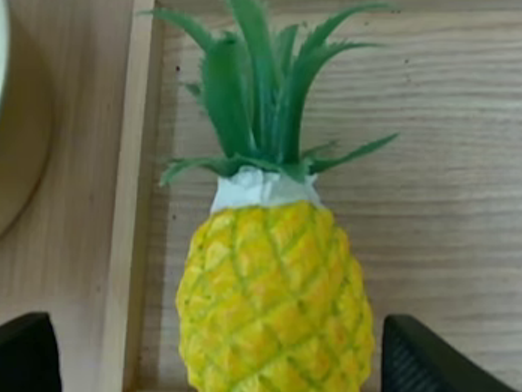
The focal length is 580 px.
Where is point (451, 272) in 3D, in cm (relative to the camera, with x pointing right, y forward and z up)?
(6.7, 20.1, -2.7)

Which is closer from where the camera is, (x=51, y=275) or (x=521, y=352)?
(x=521, y=352)

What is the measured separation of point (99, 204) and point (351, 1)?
126mm

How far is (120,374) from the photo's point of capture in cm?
19.8

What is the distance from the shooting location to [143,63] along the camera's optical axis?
217 mm

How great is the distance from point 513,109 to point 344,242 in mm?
88

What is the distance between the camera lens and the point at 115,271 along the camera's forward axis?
8.06 inches

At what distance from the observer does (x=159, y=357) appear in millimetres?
213

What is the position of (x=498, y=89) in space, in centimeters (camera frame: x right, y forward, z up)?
(8.7, 20.9, 3.9)

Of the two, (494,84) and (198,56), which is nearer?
(494,84)

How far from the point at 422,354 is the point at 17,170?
173mm

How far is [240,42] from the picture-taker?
0.16 meters

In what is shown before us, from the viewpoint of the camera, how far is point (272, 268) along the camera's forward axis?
15.5 centimetres

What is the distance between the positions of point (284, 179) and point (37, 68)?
122 mm

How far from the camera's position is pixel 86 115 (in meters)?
0.24

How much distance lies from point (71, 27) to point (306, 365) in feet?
0.59

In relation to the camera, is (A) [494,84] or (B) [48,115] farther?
(B) [48,115]

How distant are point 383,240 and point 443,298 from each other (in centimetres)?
2.8

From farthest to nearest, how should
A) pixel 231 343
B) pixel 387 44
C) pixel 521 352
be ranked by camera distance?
pixel 387 44 > pixel 521 352 > pixel 231 343

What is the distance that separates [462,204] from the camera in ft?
0.67

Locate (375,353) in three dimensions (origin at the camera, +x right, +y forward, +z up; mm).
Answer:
(39, 198, -54)

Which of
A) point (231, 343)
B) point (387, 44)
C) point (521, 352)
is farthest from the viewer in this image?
point (387, 44)

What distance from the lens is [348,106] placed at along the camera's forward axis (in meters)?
0.22
